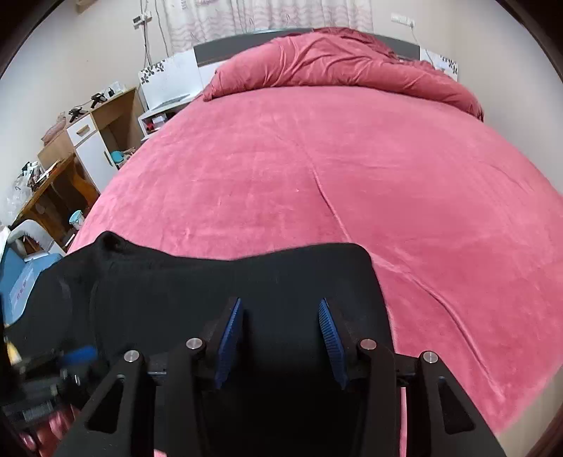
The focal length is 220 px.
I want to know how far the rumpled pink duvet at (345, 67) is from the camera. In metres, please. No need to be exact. about 0.73 m
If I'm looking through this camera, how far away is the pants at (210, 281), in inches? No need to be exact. about 6 in
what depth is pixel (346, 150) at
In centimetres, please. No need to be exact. about 35 cm
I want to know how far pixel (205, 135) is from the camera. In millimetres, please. about 479 mm
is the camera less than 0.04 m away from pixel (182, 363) no
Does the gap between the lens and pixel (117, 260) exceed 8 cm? yes
